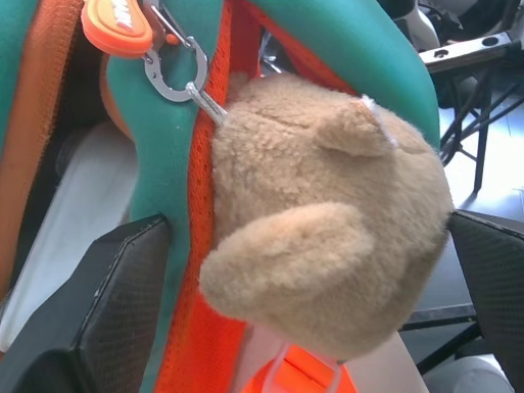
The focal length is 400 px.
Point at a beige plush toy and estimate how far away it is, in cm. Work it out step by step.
Position in the image: (334, 200)
Edge pixels: (275, 331), (365, 98)
Apparent size = √((365 - 275)² + (331 - 98)²) = 250 px
True size ≈ 5.3 cm
Depth = focal length × true size / apparent size = 400 × 5.3 / 250 = 8.5 cm
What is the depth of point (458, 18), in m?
0.283
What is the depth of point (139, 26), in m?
0.082
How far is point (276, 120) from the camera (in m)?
0.097
